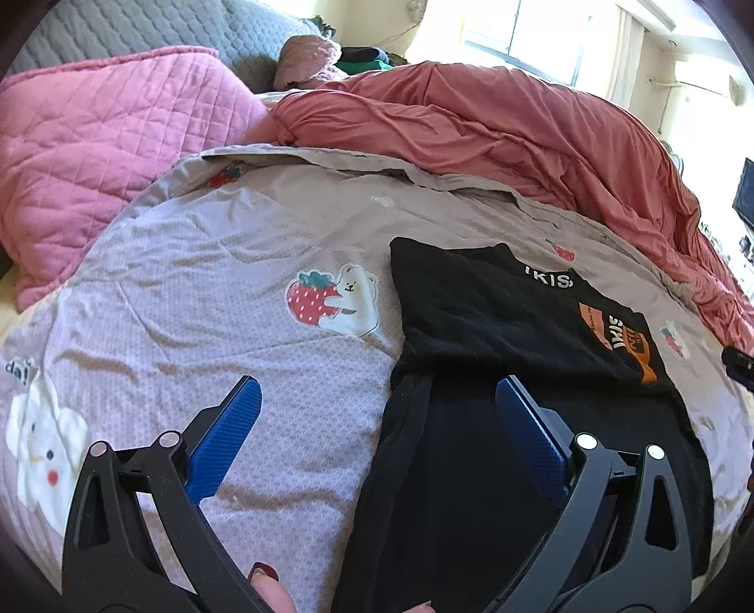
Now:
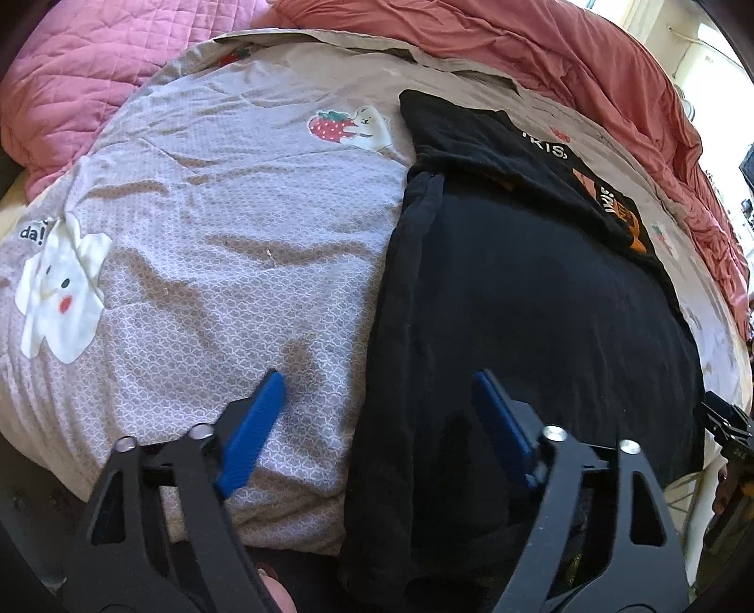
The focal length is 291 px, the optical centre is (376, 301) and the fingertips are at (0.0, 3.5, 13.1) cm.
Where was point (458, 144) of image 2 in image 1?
[450, 320]
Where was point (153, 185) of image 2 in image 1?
[123, 367]
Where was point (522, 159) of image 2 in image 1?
[524, 322]
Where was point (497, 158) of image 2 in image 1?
[494, 336]
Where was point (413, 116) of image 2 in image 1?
[403, 283]
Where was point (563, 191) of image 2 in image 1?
[569, 356]
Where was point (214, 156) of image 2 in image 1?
[185, 335]
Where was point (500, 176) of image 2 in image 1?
[497, 362]
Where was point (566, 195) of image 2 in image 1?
[572, 360]
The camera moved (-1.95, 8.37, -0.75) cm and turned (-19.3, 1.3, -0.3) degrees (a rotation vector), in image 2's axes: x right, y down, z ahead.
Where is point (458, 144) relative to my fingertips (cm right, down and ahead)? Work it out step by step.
Match in image 1: (450, 320)
Lens distortion: too large to triangulate
Depth by eye ≈ 22.8 cm
Right of the camera ≈ 7.4 cm
Down from the camera ≈ -14.2 cm
Offset = (right, down, depth) − fingertips = (7.4, -14.2, 22.8) − (0.0, 3.5, 13.1) = (7.4, -17.7, 9.7) cm
Is that point where the fingertips would close? no
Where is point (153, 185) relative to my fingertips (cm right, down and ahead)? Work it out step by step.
Match in image 1: (123, 367)
Lens distortion: too large to triangulate
Depth by eye ≈ 16.1 cm
Right of the camera ≈ -17.1 cm
Down from the camera ≈ -8.9 cm
Offset = (right, down, depth) − fingertips = (-17.1, -8.9, 16.1) − (0.0, 3.5, 13.1) = (-17.1, -12.4, 3.0) cm
Is that point where the fingertips would close? no
